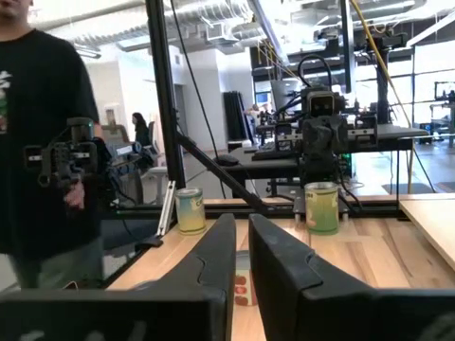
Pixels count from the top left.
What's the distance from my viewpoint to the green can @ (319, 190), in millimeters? 622 mm
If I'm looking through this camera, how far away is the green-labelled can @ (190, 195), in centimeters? 70.7 cm
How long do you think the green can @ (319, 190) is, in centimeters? 10.8 cm
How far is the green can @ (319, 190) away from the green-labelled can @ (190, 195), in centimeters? 28.2 cm
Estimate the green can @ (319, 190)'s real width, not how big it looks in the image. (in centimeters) 6.2 cm
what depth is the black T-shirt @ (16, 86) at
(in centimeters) 72.0 cm
